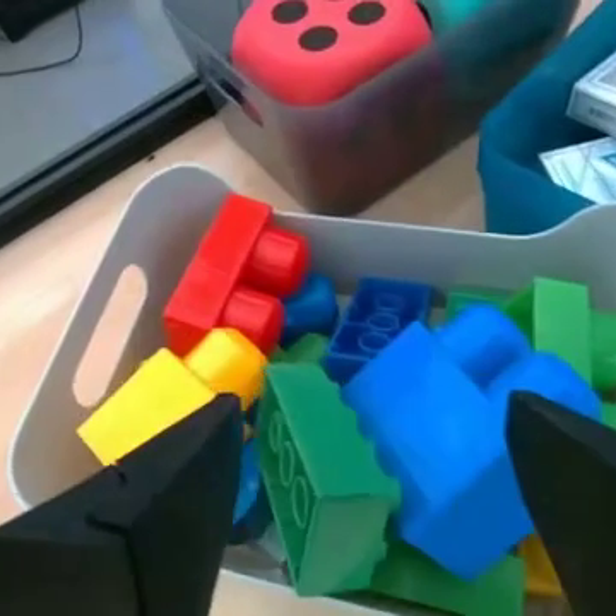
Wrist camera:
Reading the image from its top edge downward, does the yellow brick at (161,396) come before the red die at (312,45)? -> no
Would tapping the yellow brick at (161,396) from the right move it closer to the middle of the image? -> no
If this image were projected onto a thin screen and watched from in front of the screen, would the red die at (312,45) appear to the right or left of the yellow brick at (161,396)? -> right
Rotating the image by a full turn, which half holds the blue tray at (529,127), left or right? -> right
